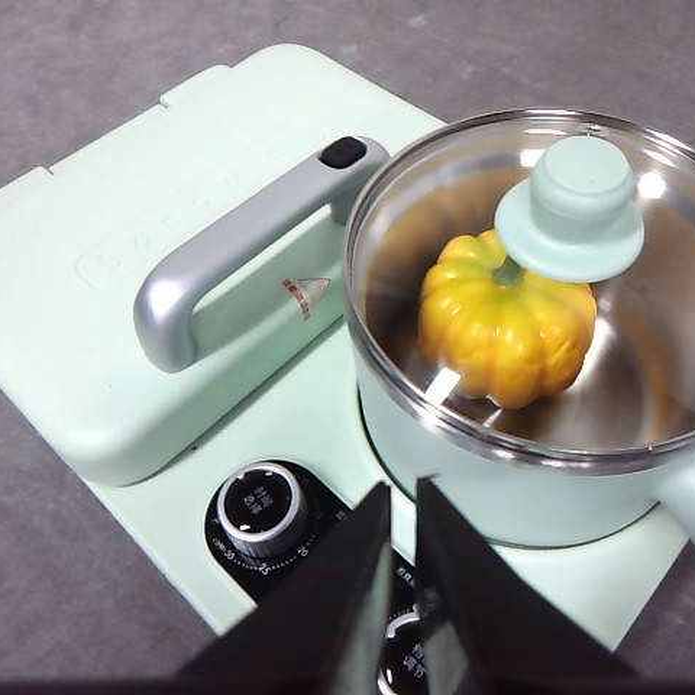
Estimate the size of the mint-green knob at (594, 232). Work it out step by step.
Real size: about 4.4 cm
Endpoints: (533, 171), (628, 266)
Size in the image = sqrt((628 - 533)^2 + (266 - 171)^2) = 134 px
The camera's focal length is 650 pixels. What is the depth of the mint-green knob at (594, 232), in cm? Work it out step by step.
Distance from the camera = focal length * real size / size in the image = 650 * 4.4 / 134 = 21.3 cm
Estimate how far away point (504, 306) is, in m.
0.272
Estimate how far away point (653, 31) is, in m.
0.560
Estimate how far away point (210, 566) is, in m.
0.264
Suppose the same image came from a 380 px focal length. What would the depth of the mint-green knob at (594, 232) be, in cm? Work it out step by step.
Distance from the camera = focal length * real size / size in the image = 380 * 4.4 / 134 = 12.5 cm
